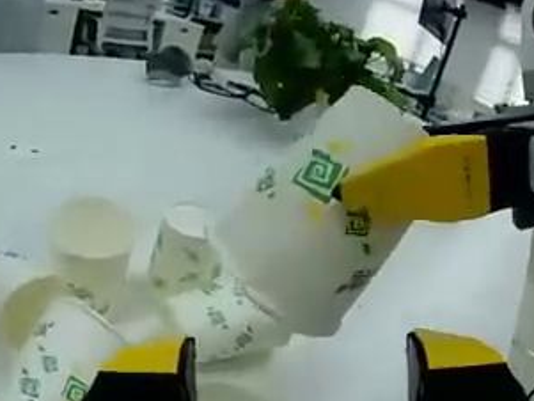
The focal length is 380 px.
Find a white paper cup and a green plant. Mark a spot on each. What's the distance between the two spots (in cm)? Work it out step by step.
White paper cup: at (93, 229), depth ~ 24.2 cm
Green plant: at (313, 57), depth ~ 72.7 cm
Difference across the image ~ 31.6 cm
Depth difference = 72.7 - 24.2 = 48.5 cm
Straight-line distance = sqrt(difference across the image**2 + depth difference**2) = sqrt(31.6**2 + 48.5**2) = 57.9 cm
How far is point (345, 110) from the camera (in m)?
0.136
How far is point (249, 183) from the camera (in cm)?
59.2
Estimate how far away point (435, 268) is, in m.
0.527
